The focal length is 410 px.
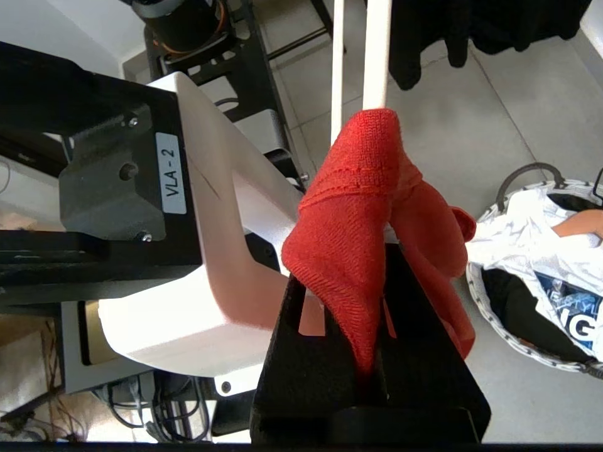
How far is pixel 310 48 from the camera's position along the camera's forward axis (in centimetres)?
149.7

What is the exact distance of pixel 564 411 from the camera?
0.963m

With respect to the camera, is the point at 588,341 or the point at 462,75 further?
the point at 462,75

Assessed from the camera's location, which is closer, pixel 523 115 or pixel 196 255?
pixel 196 255

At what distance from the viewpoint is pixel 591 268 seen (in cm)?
70.2

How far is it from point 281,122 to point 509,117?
3.224 feet

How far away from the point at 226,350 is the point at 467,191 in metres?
1.092

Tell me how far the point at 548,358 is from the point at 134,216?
30.55 inches

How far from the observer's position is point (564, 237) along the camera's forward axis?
2.424ft

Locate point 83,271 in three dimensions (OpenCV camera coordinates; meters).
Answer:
(-0.082, 0.017, 0.154)

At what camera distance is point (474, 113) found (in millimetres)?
1220

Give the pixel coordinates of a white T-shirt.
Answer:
(597, 294)

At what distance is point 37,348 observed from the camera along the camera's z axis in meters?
1.556

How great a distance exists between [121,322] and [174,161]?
0.078 meters

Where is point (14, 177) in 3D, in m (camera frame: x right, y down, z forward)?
(-0.932, -0.156, 1.332)

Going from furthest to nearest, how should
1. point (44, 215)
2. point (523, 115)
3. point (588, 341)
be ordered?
point (44, 215), point (523, 115), point (588, 341)

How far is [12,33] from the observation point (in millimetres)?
1294

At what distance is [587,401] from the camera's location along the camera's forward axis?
0.953 m
